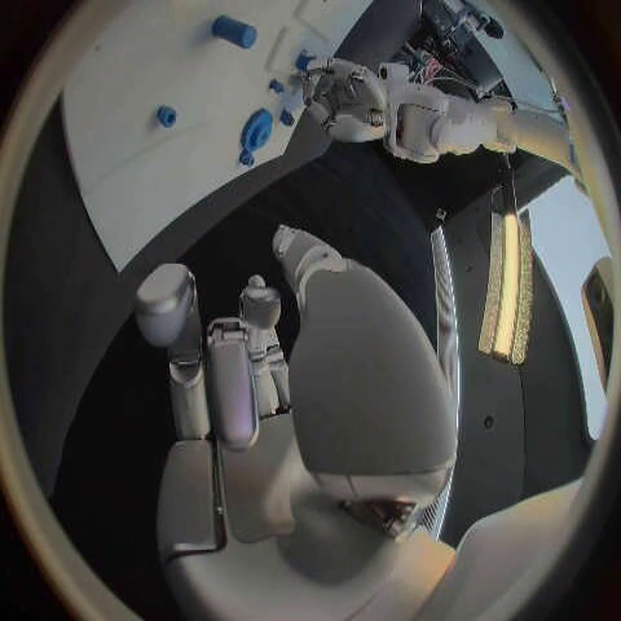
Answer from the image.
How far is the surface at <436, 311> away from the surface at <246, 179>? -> Roughly 180.3 centimetres.
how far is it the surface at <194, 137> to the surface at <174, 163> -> I'd say 3.3 centimetres.
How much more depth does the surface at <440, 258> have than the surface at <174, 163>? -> My estimate is 158.8 centimetres.
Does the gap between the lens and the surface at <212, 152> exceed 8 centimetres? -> yes
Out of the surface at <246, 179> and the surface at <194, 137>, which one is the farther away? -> The surface at <246, 179> is further away.
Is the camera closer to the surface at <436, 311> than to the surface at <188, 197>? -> no
